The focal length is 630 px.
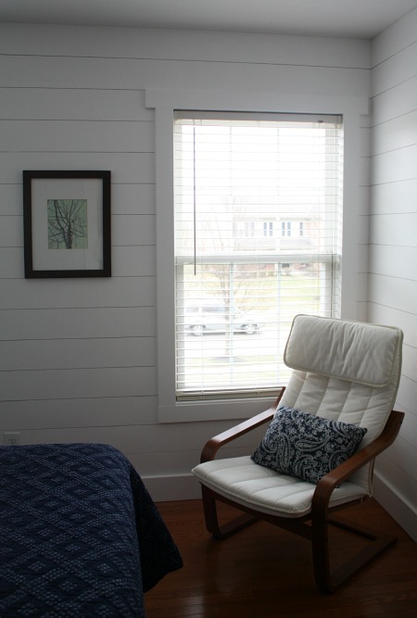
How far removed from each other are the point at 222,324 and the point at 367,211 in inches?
42.8

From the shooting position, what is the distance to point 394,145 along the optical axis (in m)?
3.35

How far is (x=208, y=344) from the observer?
12.1 feet

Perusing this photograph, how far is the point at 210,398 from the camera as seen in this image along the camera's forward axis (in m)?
3.69

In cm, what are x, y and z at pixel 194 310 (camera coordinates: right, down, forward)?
(-8, 1, 366)

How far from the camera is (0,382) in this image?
3.51 meters

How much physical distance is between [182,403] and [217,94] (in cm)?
176

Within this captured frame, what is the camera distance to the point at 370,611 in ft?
8.55

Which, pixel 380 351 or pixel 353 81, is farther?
pixel 353 81

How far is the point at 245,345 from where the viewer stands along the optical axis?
3.72 meters

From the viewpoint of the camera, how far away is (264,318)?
372 cm

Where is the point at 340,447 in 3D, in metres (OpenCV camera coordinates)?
(0.61, 0.64, 2.91)

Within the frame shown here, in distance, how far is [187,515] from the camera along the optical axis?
3.48m

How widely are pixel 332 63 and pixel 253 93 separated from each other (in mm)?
499

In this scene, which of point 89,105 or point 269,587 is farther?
point 89,105

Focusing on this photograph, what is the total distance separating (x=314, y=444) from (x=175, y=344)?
105cm

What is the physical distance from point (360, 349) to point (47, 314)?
171cm

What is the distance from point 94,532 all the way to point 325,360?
1.75 m

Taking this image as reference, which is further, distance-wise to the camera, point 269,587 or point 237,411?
point 237,411

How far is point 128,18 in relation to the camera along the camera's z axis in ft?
10.7

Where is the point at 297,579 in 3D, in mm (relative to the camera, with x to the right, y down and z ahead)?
(403, 1218, 2832)
